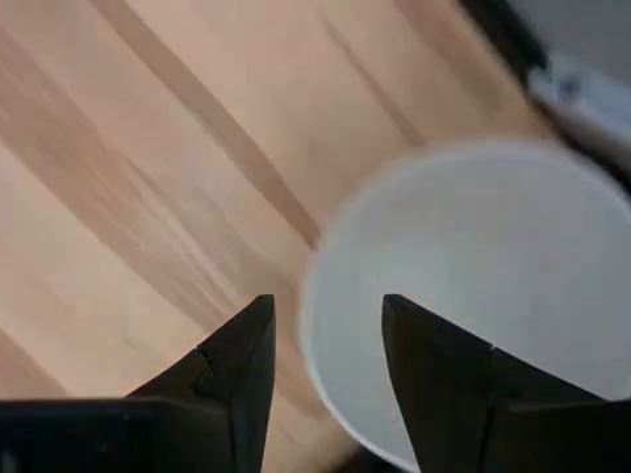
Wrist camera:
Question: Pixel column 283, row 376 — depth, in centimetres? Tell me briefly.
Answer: The camera is separated from pixel column 283, row 376 by 27.6 cm.

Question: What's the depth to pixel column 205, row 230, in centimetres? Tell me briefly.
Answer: The camera is separated from pixel column 205, row 230 by 25.8 cm.

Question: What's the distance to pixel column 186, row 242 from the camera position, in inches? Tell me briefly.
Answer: Pixel column 186, row 242 has a depth from the camera of 10.2 in.

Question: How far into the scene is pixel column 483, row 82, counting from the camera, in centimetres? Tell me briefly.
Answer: The range from the camera to pixel column 483, row 82 is 25.8 cm.

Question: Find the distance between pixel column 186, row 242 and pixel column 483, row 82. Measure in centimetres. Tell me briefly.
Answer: From pixel column 186, row 242 to pixel column 483, row 82 it is 20.3 cm.

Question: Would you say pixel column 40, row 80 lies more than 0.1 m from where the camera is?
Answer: yes

